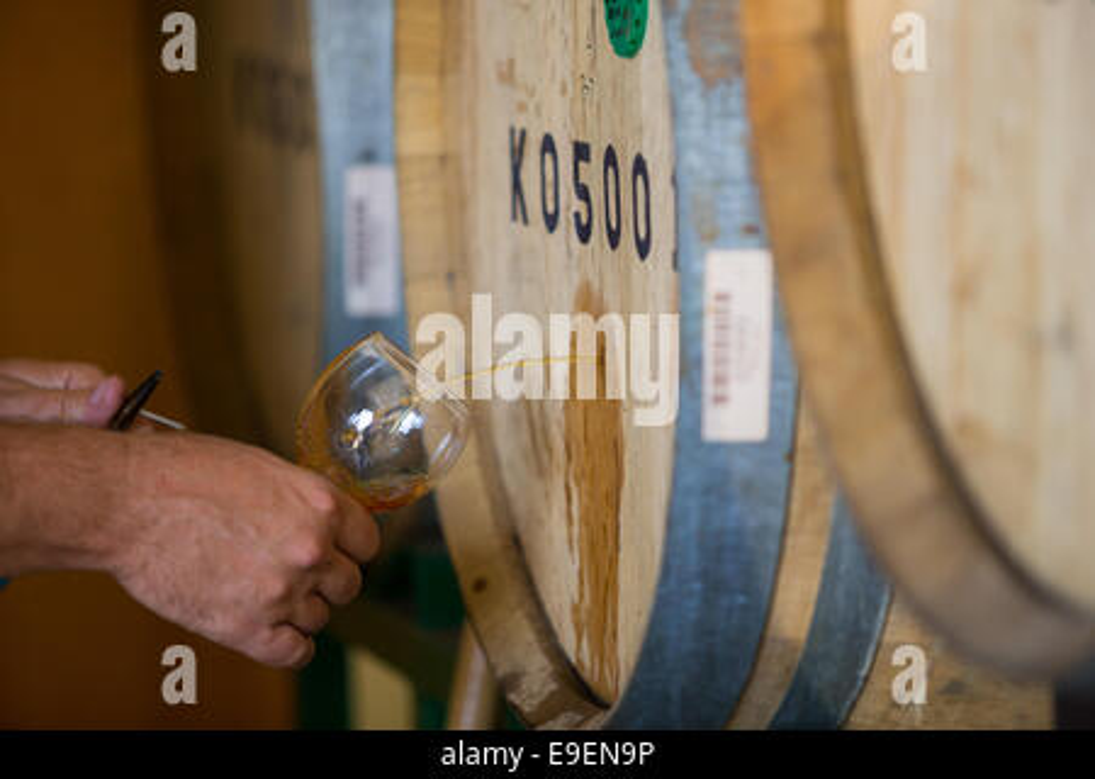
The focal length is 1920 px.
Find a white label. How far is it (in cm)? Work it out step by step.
Pixel: (738, 346)
Edge pixels: (736, 441), (738, 251)
Size in pixels = √((738 − 736)² + (441 − 251)²) = 190 px
Physical size ≈ 10.0 cm
Depth = focal length × physical size / size in pixels = 1920 × 10.0 / 190 = 101.1 cm
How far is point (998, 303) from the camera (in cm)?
92.1
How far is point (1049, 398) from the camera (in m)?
0.916
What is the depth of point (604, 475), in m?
1.221
